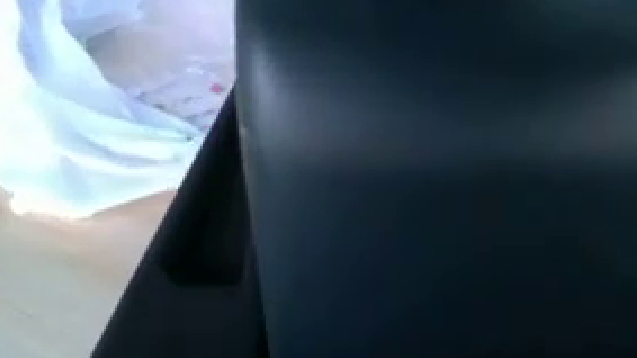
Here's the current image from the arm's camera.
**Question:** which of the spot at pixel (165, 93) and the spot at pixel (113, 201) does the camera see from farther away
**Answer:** The spot at pixel (165, 93) lies farther out.

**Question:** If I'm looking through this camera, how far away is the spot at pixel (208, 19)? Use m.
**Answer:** The camera is 0.614 m from the spot at pixel (208, 19).

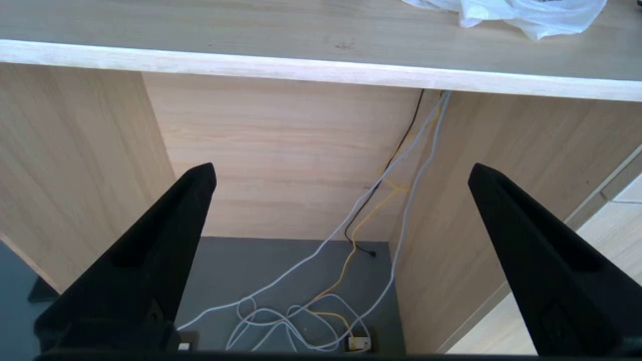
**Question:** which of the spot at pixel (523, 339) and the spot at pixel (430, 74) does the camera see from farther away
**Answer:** The spot at pixel (523, 339) lies farther out.

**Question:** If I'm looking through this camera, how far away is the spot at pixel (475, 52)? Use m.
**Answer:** The camera is 0.301 m from the spot at pixel (475, 52).

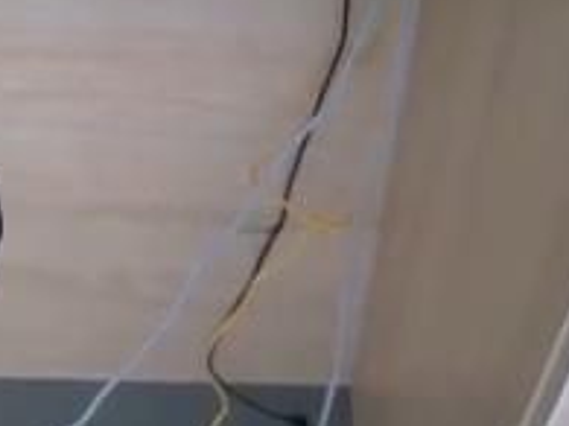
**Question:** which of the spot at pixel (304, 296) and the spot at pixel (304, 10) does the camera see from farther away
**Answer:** The spot at pixel (304, 296) lies farther out.

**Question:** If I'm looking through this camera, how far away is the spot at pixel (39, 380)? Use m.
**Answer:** The camera is 1.290 m from the spot at pixel (39, 380).

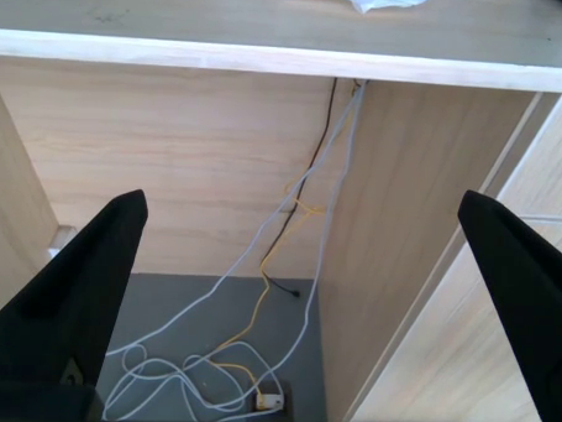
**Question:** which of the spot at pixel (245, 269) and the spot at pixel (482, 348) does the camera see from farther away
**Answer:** The spot at pixel (245, 269) lies farther out.

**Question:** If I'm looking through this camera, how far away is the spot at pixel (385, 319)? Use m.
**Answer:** The camera is 0.655 m from the spot at pixel (385, 319).

